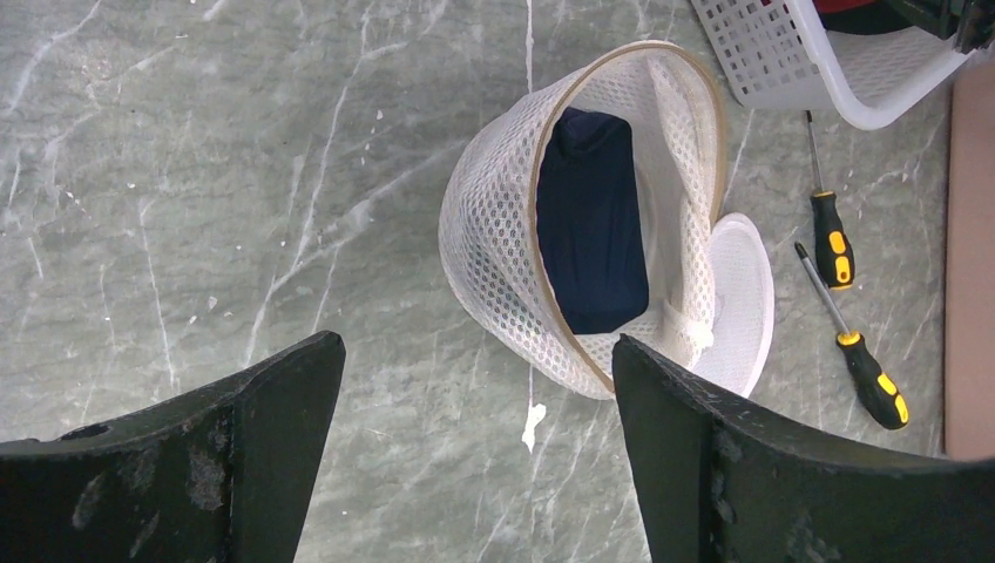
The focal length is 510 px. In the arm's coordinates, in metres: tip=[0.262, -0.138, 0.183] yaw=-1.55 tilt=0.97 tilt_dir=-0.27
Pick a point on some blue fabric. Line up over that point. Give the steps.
Blue fabric: at (586, 194)
Where the gripper would land: (377, 318)
Error right in the image ≈ 0.116 m
Error up in the image ≈ 0.077 m
Image right, in the arm's axes = (cos(yaw), sin(yaw)) = (cos(-1.55), sin(-1.55)) = (0.021, -1.000)
Image up, in the arm's axes = (-sin(yaw), cos(yaw)) = (1.000, 0.021)
Move = error right × image right + error up × image up = 0.116 × (0.021, -1.000) + 0.077 × (1.000, 0.021) = (0.079, -0.114) m
New position = tip + move = (0.262, -0.138) + (0.079, -0.114) = (0.341, -0.252) m
Length of the move = √(0.079² + (-0.114)²) = 0.139 m
Lined up to begin with (within 0.02 m)? 0.139 ≥ 0.02, so no
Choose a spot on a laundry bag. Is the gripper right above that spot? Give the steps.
Laundry bag: at (644, 85)
Where the gripper would land: (377, 318)
Error right in the image ≈ 0.106 m
Error up in the image ≈ 0.118 m
Image right, in the arm's axes = (cos(yaw), sin(yaw)) = (cos(-1.55), sin(-1.55)) = (0.021, -1.000)
Image up, in the arm's axes = (-sin(yaw), cos(yaw)) = (1.000, 0.021)
Move = error right × image right + error up × image up = 0.106 × (0.021, -1.000) + 0.118 × (1.000, 0.021) = (0.120, -0.104) m
New position = tip + move = (0.262, -0.138) + (0.120, -0.104) = (0.382, -0.242) m
Length of the move = √(0.120² + (-0.104)²) = 0.159 m
Lined up (within 0.02 m)? 0.159 ≥ 0.02, so no
